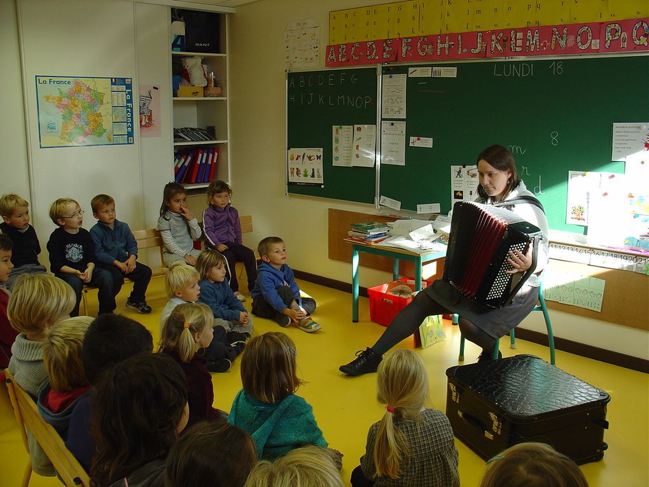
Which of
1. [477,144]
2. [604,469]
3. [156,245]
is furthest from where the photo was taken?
[156,245]

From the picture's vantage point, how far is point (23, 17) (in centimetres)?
468

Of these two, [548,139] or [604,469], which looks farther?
[548,139]

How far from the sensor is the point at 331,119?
16.9 ft

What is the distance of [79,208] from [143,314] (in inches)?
36.6

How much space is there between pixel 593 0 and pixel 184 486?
3.45 m

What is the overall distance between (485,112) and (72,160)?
3.29m

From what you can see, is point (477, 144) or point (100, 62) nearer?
point (477, 144)

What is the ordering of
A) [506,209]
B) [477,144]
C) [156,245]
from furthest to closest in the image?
[156,245] > [477,144] > [506,209]

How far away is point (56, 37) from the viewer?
489 cm

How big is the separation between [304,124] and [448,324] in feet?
7.01

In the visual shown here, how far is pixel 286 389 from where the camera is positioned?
7.04 feet

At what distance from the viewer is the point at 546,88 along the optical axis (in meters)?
3.83

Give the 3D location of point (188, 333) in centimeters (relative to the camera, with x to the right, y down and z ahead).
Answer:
(-55, 37, 254)

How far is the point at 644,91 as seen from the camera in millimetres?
3434

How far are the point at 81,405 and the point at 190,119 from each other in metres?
4.79

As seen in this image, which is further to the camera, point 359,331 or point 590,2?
point 359,331

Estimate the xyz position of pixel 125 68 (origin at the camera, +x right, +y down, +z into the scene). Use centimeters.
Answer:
(-170, -149, 530)

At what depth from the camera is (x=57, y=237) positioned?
14.1 feet

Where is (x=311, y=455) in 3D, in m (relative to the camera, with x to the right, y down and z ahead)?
(-0.03, 0.41, 1.21)

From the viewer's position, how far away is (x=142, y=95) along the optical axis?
5.45 metres

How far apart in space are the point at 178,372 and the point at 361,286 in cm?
359

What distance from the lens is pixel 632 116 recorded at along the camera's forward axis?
3.49m
